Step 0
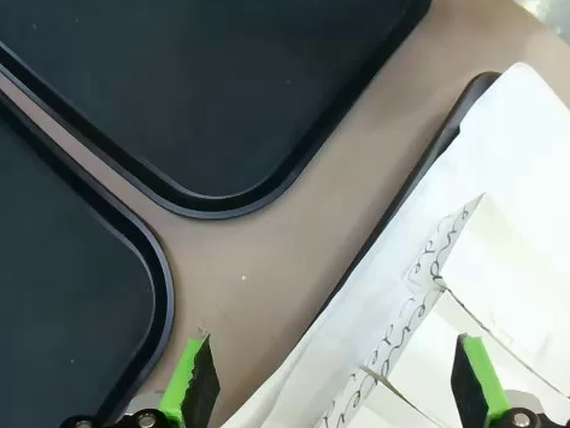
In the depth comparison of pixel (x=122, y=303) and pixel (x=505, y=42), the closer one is pixel (x=122, y=303).
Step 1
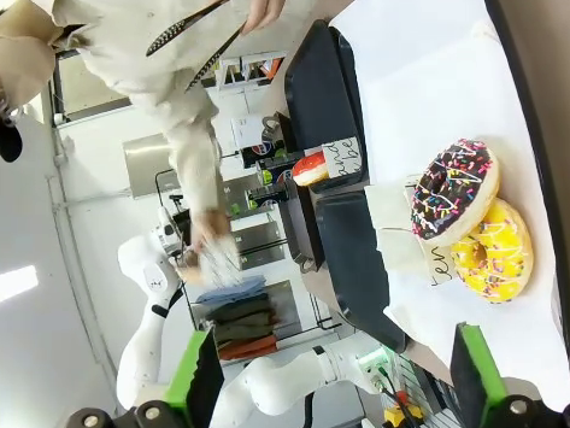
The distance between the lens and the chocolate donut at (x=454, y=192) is 308 mm.
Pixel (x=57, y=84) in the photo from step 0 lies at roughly 264 mm from the camera.
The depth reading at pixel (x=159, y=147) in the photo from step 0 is 260 mm.
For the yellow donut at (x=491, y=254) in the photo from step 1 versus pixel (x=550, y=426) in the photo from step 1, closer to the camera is pixel (x=550, y=426) in the photo from step 1.
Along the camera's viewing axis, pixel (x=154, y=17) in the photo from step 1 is 626 mm out.
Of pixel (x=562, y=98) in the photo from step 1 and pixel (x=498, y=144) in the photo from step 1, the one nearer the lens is pixel (x=562, y=98) in the photo from step 1.
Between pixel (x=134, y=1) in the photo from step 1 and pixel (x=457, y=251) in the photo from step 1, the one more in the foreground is pixel (x=457, y=251) in the photo from step 1.
